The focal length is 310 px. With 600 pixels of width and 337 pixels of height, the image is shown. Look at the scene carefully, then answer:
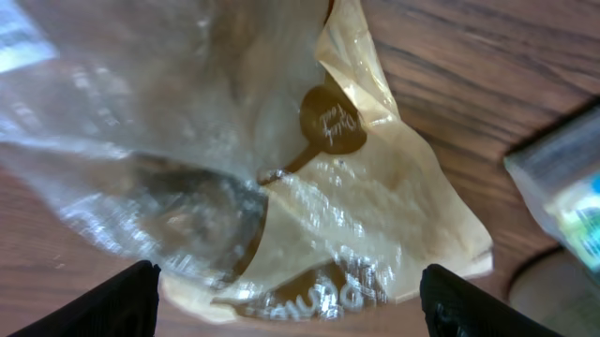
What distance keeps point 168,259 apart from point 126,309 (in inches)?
2.69

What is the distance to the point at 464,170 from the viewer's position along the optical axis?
0.12m

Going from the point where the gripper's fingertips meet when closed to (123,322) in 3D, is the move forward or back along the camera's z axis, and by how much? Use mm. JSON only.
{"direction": "back", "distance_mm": 19}

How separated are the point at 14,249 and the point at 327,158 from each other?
17.1 cm

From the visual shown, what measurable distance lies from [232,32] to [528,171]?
113 millimetres

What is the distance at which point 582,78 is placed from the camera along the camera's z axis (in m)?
0.10

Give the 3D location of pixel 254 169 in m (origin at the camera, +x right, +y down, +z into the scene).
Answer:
(-0.017, 0.001, 0.121)

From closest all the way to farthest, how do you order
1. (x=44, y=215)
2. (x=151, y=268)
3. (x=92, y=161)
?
(x=151, y=268) < (x=92, y=161) < (x=44, y=215)

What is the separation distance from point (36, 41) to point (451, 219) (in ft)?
0.55

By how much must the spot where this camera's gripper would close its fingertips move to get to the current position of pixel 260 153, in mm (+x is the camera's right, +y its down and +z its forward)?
(-14, -40, 22)

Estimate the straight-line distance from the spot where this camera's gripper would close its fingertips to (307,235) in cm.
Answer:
3.9

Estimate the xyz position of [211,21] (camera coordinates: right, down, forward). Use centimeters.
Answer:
(-2.7, -4.6, 9.5)

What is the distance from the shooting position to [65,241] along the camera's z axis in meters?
0.15

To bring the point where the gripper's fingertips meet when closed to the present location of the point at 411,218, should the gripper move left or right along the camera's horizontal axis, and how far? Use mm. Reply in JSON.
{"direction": "right", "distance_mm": 47}

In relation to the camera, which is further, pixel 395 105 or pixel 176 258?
pixel 176 258

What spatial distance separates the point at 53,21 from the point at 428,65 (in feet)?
0.40

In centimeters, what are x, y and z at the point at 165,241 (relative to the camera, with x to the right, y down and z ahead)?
(-6.0, 3.4, 13.8)

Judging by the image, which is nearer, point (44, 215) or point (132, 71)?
point (132, 71)

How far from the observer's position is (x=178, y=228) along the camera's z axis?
13.5 centimetres

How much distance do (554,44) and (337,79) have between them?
0.226ft

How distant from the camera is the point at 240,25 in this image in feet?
0.31

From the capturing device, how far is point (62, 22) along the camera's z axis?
96 mm

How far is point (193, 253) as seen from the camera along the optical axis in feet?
0.46

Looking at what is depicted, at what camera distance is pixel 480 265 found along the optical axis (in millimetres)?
146

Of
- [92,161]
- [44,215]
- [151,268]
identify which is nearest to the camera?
[151,268]

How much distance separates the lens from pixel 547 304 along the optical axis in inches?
5.32

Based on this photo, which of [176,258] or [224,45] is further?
[176,258]
